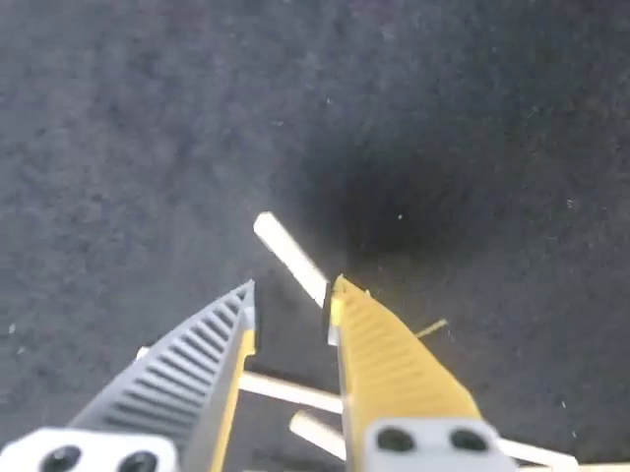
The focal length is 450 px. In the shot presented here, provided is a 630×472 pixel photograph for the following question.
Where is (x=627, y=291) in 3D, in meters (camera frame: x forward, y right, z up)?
(0.147, 0.106, -0.020)

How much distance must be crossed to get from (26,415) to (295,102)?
15.7 centimetres

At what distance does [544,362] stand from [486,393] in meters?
0.024

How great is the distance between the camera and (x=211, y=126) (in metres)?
0.122

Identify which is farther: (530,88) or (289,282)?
(289,282)

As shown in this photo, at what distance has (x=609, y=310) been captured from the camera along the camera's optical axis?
0.151 m

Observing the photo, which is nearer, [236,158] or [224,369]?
[224,369]

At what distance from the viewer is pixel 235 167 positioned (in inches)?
5.01

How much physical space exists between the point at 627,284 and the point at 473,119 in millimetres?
80

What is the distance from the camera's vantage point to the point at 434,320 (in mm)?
153

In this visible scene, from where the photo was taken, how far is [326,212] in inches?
5.27

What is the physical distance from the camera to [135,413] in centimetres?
8.1

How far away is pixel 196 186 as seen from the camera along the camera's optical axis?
0.130 m

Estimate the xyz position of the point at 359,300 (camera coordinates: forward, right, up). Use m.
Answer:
(0.119, 0.015, -0.019)

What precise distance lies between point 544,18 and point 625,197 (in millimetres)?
59

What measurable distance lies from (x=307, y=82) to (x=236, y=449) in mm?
145

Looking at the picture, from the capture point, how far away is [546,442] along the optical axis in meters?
0.183

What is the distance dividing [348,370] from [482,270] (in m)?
0.071

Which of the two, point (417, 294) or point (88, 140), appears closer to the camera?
point (88, 140)

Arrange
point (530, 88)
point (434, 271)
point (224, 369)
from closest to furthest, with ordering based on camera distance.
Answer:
1. point (224, 369)
2. point (530, 88)
3. point (434, 271)

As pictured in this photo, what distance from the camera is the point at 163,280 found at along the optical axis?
14.4 cm

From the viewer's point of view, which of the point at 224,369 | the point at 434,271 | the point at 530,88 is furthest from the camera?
the point at 434,271

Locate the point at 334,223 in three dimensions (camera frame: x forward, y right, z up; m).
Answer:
(0.135, 0.009, 0.002)
